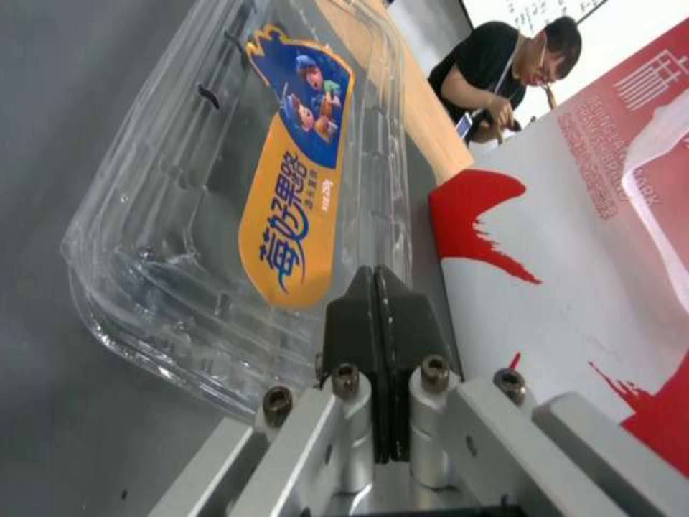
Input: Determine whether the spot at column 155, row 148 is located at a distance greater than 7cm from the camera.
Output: yep
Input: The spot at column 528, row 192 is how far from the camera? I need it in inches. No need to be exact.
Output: That's 12in.
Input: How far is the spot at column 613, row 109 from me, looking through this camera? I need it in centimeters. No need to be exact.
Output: The spot at column 613, row 109 sits about 28cm away.
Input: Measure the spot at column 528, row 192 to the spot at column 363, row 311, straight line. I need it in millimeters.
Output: approx 255mm
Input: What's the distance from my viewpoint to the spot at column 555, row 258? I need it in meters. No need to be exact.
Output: 0.28m or so.
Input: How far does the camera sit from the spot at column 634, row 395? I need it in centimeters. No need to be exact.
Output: Approximately 22cm.
